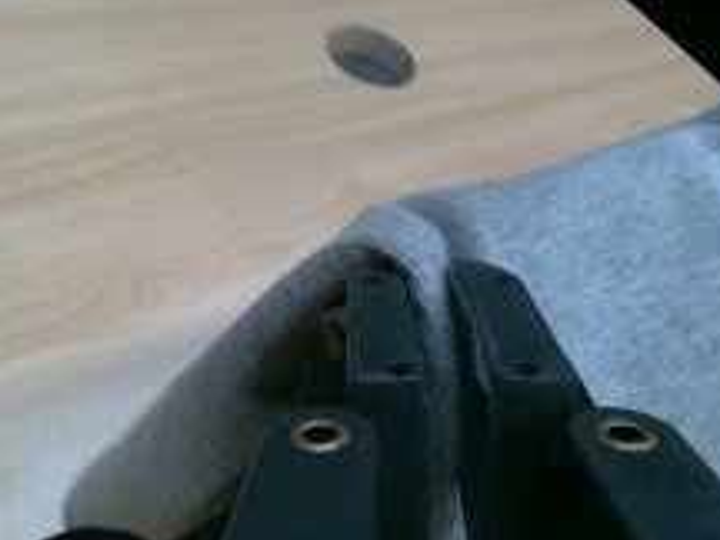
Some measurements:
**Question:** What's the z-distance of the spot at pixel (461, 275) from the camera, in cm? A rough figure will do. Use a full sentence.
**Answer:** Measured from the camera, the spot at pixel (461, 275) is 11 cm away.

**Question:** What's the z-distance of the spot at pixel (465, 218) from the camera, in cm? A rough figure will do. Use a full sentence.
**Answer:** Measured from the camera, the spot at pixel (465, 218) is 13 cm away.

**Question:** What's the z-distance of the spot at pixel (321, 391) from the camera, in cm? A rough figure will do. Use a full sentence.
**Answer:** Measured from the camera, the spot at pixel (321, 391) is 9 cm away.

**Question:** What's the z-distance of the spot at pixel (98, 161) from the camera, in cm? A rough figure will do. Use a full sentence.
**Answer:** Measured from the camera, the spot at pixel (98, 161) is 28 cm away.

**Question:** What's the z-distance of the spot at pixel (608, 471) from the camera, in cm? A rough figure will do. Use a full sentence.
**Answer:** Measured from the camera, the spot at pixel (608, 471) is 7 cm away.

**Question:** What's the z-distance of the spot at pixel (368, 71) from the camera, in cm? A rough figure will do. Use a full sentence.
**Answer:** Measured from the camera, the spot at pixel (368, 71) is 37 cm away.

